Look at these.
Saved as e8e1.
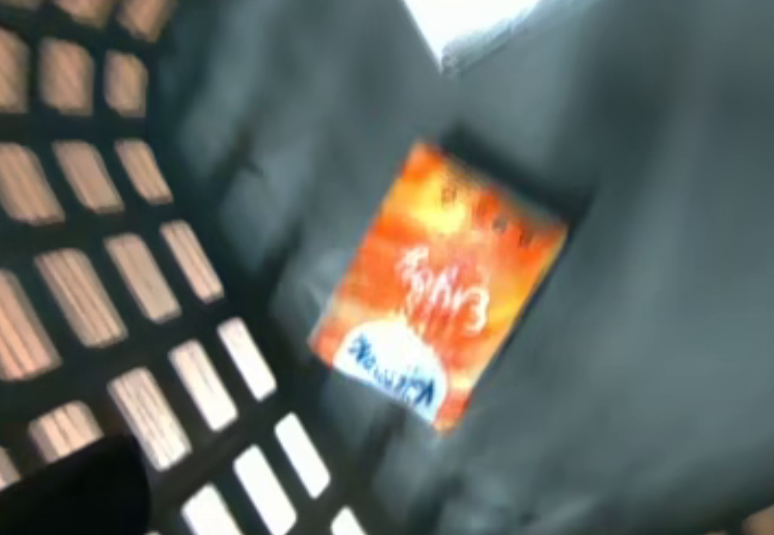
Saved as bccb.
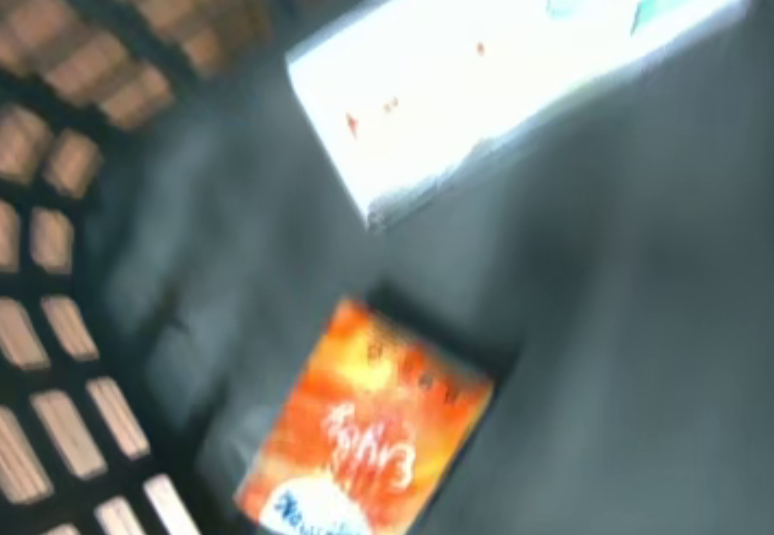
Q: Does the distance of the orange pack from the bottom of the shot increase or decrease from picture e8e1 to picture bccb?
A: decrease
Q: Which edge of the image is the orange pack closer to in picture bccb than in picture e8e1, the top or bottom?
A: bottom
